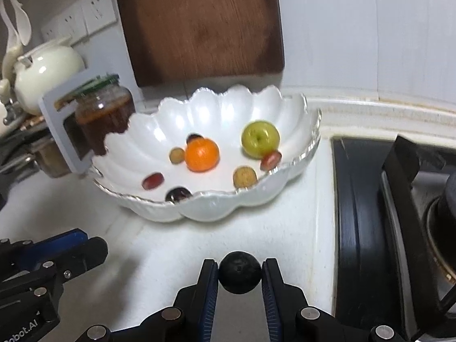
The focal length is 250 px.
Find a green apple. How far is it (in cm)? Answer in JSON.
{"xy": [259, 138], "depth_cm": 29.4}
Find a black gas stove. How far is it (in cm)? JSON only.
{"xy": [449, 255], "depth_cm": 15.4}
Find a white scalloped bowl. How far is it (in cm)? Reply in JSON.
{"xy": [137, 152], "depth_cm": 34.5}
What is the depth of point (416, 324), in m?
0.127
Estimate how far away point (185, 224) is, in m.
0.263
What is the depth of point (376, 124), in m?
0.356
